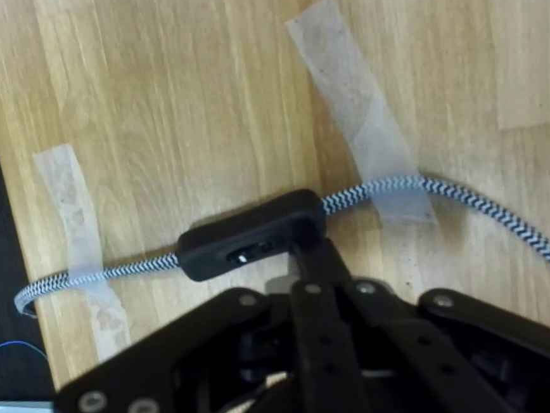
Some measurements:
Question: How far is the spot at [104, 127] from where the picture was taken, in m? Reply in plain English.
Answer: Seen from the camera, the spot at [104, 127] lies at a depth of 0.190 m.

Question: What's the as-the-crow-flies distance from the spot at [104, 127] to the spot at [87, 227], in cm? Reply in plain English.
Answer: From the spot at [104, 127] to the spot at [87, 227] it is 4.5 cm.

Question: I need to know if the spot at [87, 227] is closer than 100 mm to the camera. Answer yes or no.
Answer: No

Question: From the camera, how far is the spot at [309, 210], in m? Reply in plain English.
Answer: The range from the camera to the spot at [309, 210] is 0.167 m.

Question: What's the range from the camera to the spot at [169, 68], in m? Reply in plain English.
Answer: The spot at [169, 68] lies at roughly 0.181 m from the camera.

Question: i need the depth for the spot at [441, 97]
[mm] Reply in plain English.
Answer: The depth of the spot at [441, 97] is 171 mm.

